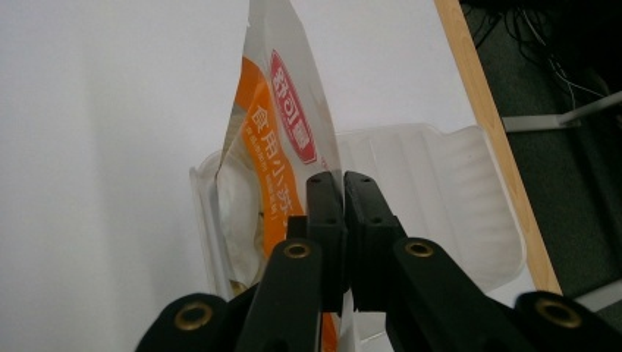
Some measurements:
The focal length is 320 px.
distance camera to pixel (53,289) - 0.23 m
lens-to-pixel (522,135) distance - 1.46 m
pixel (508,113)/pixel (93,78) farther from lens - pixel (508,113)
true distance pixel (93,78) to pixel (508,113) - 1.63 m
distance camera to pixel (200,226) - 0.27 m
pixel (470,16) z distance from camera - 1.54 m
